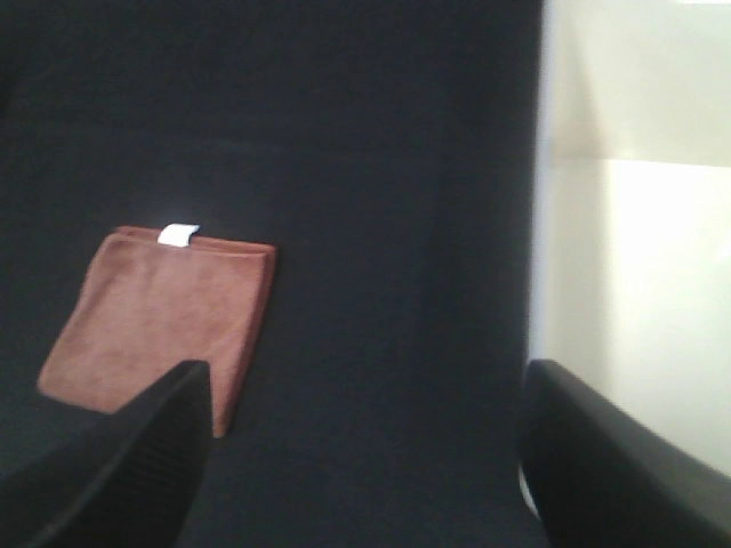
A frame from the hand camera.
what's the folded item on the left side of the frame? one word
Cloth
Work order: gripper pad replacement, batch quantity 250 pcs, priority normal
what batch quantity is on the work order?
250 pcs
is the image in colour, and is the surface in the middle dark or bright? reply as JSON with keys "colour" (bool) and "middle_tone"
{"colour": true, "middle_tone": "dark"}
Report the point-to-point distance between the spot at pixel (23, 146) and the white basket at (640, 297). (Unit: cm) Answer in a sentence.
The distance from the spot at pixel (23, 146) to the white basket at (640, 297) is 63.6 centimetres.
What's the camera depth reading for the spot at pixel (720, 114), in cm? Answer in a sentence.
The spot at pixel (720, 114) lies at roughly 46.0 centimetres from the camera.
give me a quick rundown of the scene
A reddish-brown folded cloth with a small white tag lies on a dark surface at left. A white, bin-like object runs along the right side and is cut off by the frame. Two dark gripper fingers poke in from the bottom edge.
